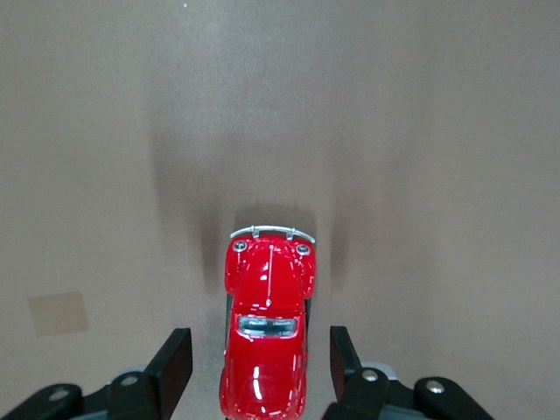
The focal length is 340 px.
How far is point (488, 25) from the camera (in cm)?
17.1
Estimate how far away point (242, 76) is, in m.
0.171
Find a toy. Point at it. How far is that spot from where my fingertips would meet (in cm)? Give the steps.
Where the fingertips would meet: at (261, 342), depth ≈ 16.4 cm
Toy: at (269, 258), depth ≈ 15.4 cm
Ahead = object depth − fingertip depth = 15.4 − 16.4 = -1.0 cm
Right of the fingertips ≈ 0.4 cm
Down from the fingertips ≈ -4.2 cm
Total distance = √(ahead² + right² + down²) = √((-1.0)² + 0.4² + (-4.2)²) = 4.3 cm
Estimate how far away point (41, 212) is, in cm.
17.7
